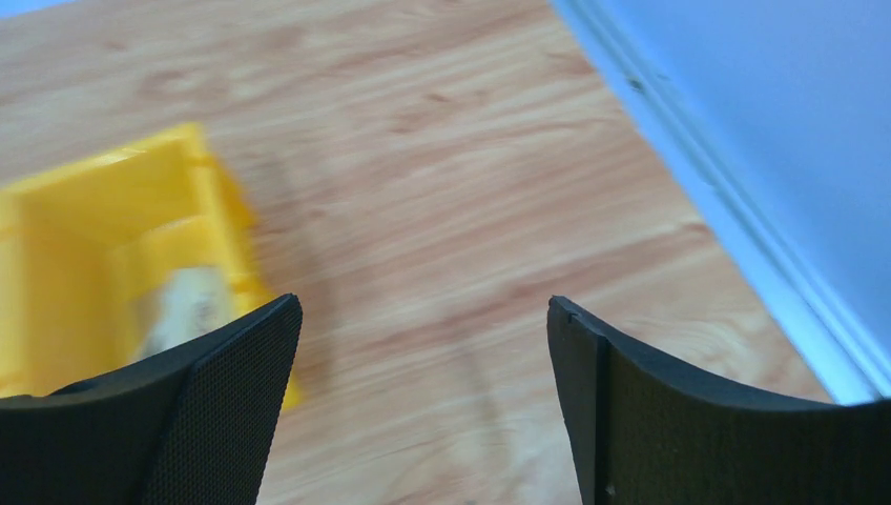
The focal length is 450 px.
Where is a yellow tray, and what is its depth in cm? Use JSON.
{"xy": [135, 215], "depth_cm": 31.3}
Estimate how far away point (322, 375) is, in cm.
28.7
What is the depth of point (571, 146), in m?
0.355
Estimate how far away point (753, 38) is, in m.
0.336
